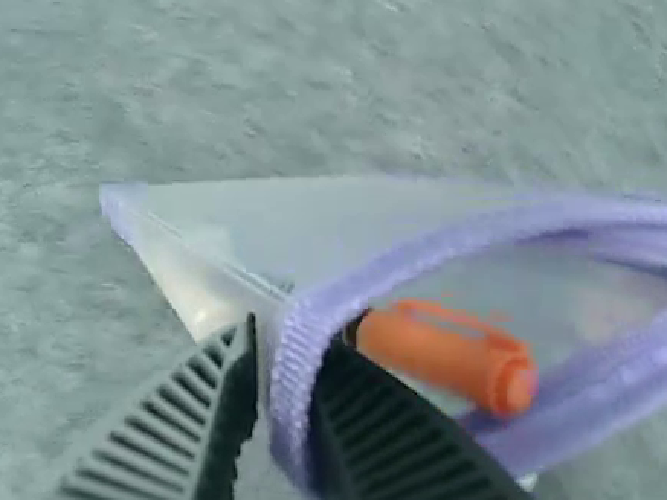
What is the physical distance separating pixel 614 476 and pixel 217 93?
256 millimetres

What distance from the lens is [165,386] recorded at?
0.11 metres

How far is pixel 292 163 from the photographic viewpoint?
325mm

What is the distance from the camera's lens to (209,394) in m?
0.11

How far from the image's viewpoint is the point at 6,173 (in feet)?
0.96

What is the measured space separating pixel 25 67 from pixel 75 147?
0.04 meters

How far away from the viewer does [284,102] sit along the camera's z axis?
1.087 feet

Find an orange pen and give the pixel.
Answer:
[449,352]

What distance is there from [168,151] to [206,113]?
0.03 metres

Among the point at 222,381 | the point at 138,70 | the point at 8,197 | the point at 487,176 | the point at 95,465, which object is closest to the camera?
the point at 95,465

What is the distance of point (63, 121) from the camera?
304 millimetres

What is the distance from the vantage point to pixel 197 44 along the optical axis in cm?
32.8

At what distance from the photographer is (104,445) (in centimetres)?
9.5

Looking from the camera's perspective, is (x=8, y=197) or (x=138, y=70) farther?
(x=138, y=70)

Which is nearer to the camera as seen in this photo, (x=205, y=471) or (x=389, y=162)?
(x=205, y=471)

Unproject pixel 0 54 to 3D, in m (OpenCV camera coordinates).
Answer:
(-0.150, -0.088, 0.305)

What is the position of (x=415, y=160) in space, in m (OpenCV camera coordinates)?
(0.041, -0.044, 0.341)
